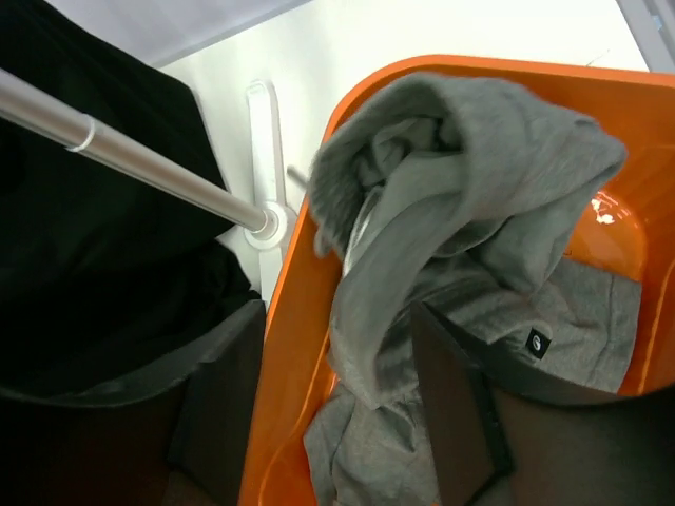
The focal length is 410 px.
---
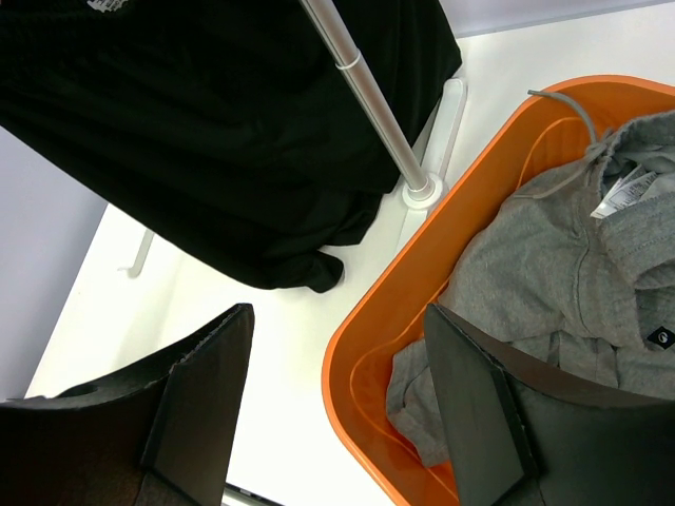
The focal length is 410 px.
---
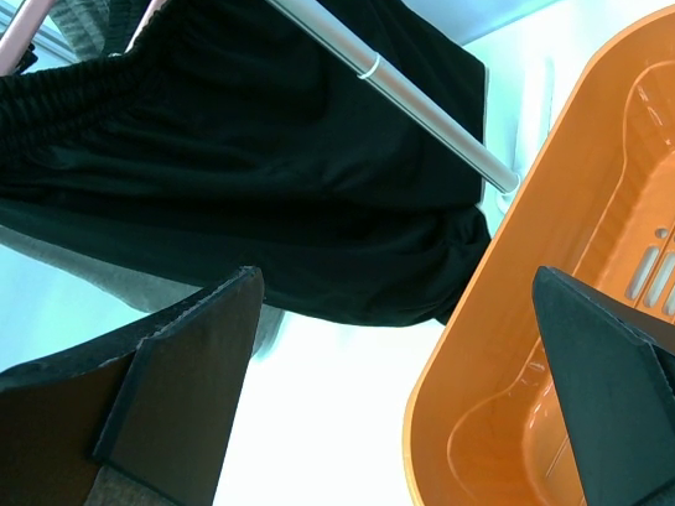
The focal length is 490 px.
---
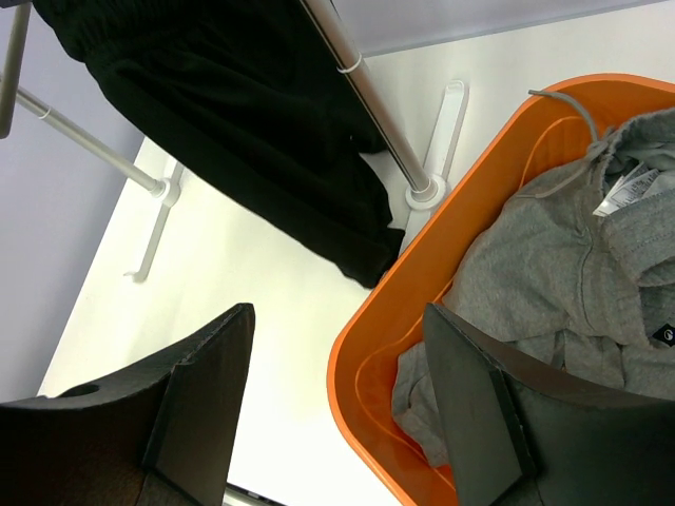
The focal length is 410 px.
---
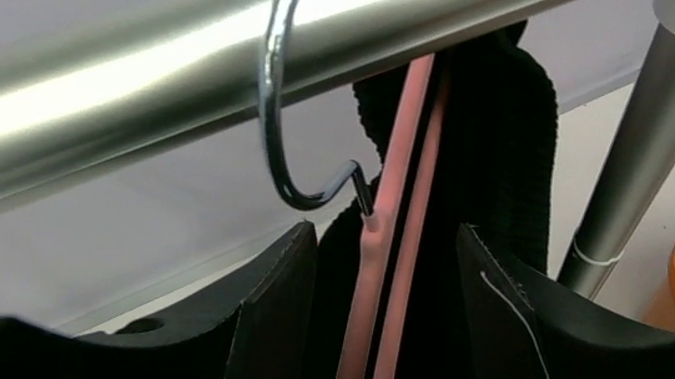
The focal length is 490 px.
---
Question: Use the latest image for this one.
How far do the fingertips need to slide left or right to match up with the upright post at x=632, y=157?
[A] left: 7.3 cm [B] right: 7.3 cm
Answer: [B] right: 7.3 cm

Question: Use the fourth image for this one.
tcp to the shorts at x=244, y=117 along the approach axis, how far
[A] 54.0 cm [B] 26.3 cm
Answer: [B] 26.3 cm

